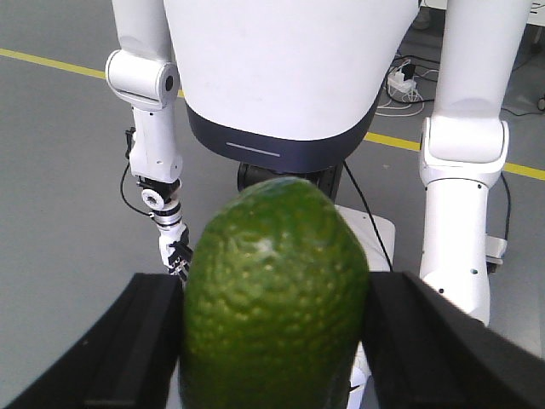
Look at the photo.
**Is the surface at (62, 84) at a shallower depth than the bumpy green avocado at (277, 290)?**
No

